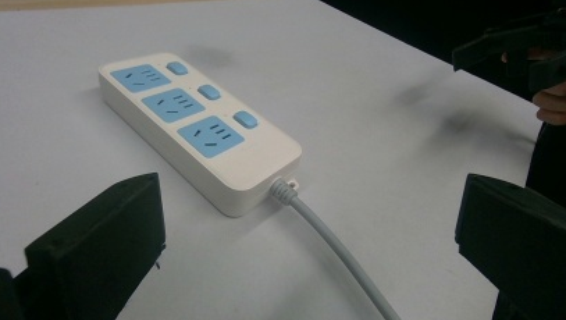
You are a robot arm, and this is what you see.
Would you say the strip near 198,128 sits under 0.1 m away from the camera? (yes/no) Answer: no
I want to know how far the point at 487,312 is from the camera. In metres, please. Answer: Roughly 0.191 m from the viewpoint.
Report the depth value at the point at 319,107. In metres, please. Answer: Its depth is about 0.324 m.
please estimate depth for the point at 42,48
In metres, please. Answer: Approximately 0.284 m.
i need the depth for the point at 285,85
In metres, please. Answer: 0.342 m or so.
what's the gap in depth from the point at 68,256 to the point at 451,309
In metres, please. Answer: by 0.133 m
